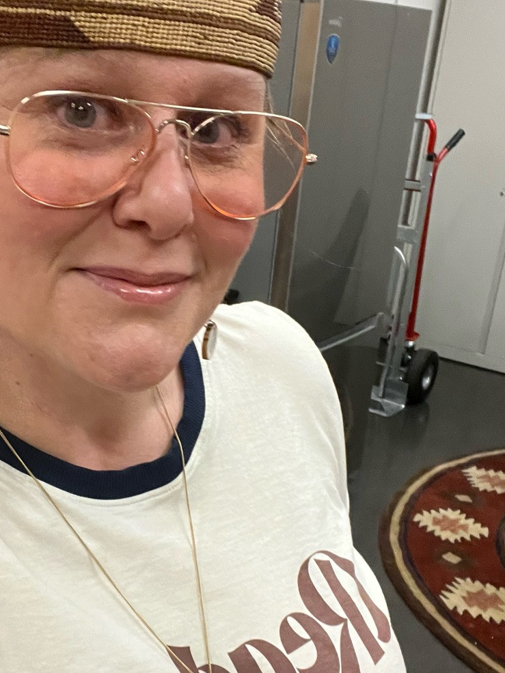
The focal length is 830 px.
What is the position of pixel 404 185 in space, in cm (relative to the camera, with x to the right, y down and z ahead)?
(60, -59, 347)

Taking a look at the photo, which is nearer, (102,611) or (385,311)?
(102,611)

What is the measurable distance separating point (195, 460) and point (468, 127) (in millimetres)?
4130

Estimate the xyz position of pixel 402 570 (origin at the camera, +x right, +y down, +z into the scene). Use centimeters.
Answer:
(50, 79, 279)

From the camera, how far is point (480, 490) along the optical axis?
3.40m

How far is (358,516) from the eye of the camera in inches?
122

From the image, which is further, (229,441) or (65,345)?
(229,441)

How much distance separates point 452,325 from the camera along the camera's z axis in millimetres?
4762

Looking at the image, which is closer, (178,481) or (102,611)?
(102,611)

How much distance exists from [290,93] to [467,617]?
172 cm

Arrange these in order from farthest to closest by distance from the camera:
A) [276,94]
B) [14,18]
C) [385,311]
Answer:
[385,311] → [276,94] → [14,18]

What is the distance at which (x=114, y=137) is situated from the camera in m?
0.57

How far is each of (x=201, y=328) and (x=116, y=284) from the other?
7.8 inches

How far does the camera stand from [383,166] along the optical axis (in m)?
3.15

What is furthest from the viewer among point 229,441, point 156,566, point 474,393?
point 474,393

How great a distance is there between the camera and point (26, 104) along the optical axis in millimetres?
554

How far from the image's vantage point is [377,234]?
10.6 feet

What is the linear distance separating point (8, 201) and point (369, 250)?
2732 mm

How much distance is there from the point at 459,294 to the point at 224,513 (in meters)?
4.15

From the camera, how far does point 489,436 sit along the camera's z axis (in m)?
3.91

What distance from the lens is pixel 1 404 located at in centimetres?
63

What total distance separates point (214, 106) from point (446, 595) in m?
2.40

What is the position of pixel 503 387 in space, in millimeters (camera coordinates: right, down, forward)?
(1316, 281, 4516)
